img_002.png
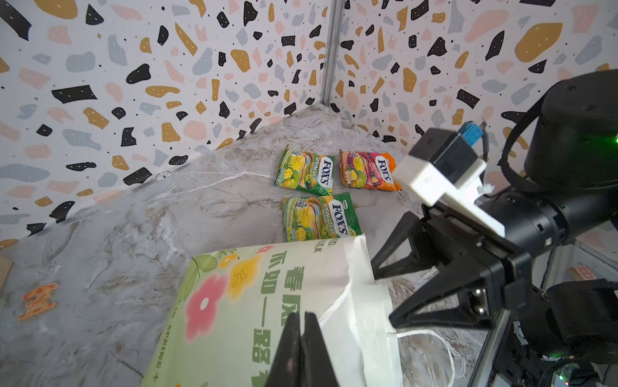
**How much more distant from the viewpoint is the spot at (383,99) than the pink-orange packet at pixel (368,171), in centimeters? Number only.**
14.4

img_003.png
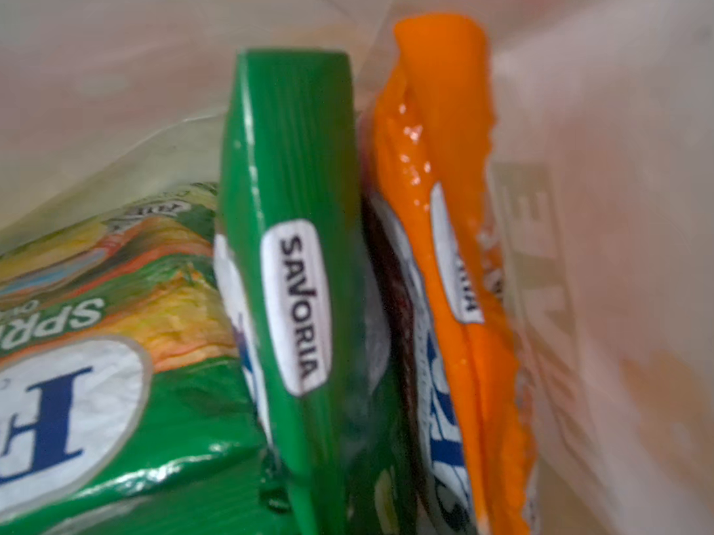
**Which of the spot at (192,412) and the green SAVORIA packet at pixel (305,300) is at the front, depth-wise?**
green SAVORIA packet at pixel (305,300)

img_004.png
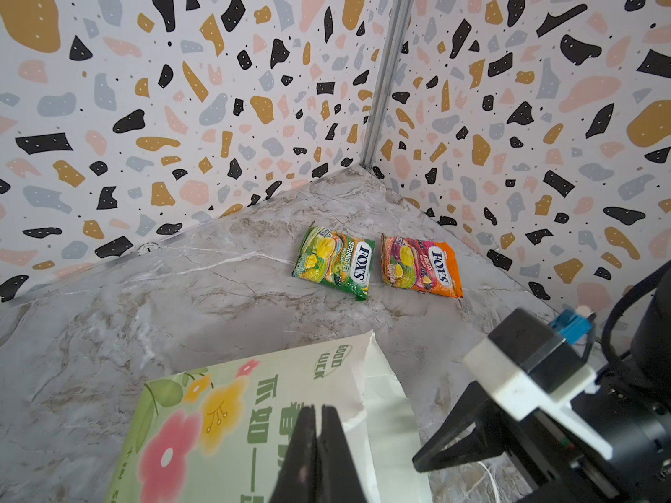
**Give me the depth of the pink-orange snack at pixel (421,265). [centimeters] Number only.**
55.7

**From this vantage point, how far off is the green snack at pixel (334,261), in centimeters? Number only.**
53.1

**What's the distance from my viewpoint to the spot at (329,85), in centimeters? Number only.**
64.4

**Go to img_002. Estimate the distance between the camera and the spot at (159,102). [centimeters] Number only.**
48.4

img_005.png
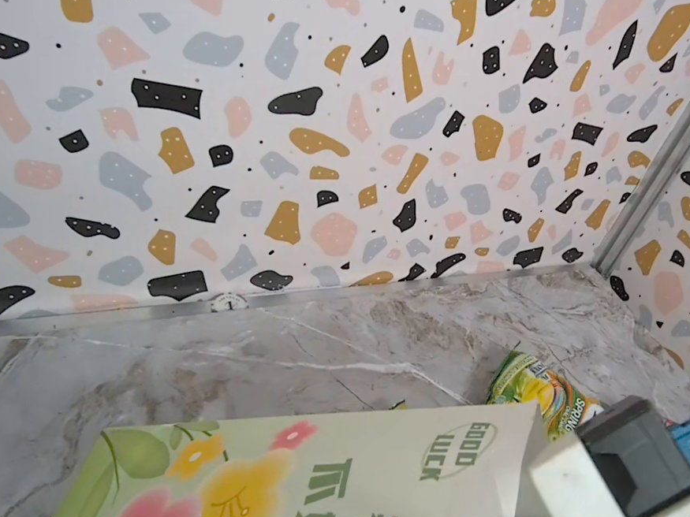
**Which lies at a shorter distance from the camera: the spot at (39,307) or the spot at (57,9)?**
spot at (57,9)

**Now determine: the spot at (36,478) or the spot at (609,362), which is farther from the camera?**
spot at (609,362)

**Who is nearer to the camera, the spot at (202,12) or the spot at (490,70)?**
spot at (202,12)

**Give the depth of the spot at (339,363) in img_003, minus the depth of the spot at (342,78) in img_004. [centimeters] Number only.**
-58.1

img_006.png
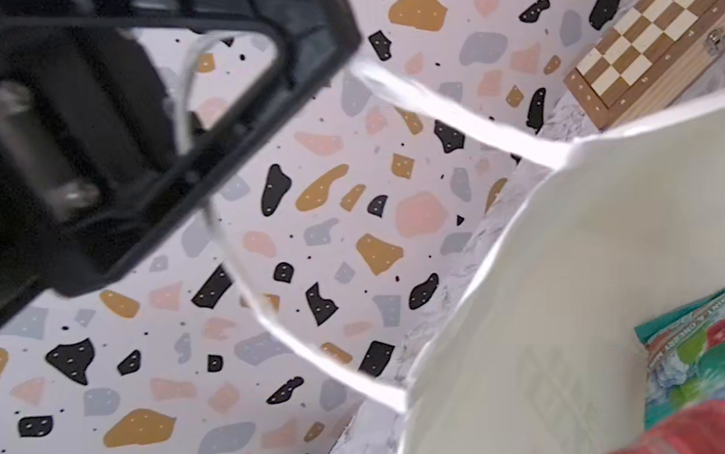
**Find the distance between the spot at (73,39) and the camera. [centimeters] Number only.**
16.0

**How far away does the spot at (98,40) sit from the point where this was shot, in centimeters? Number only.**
16.4

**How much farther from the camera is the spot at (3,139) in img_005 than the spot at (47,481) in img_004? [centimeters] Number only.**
16.9

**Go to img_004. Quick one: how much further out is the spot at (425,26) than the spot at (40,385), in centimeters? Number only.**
28.2

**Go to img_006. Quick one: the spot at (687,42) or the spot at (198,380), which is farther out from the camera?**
spot at (198,380)

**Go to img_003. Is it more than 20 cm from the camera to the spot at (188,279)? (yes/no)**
No

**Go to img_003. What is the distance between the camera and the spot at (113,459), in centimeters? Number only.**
9.0

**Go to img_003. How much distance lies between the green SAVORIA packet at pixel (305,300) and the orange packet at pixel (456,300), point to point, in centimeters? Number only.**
2.7

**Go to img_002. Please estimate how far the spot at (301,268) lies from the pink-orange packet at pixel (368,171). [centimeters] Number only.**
43.1

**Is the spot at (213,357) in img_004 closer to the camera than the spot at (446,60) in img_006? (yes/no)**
Yes

